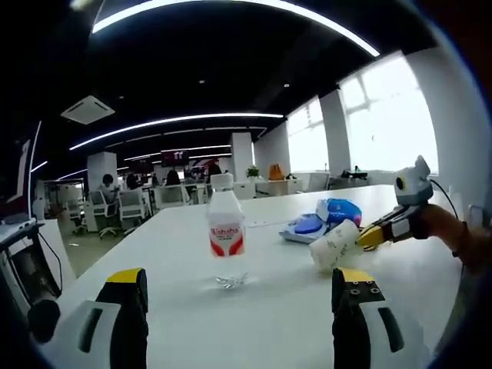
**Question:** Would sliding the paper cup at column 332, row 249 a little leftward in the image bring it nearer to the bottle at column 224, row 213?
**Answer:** Yes

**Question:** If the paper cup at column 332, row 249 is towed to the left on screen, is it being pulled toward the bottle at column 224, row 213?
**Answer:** Yes

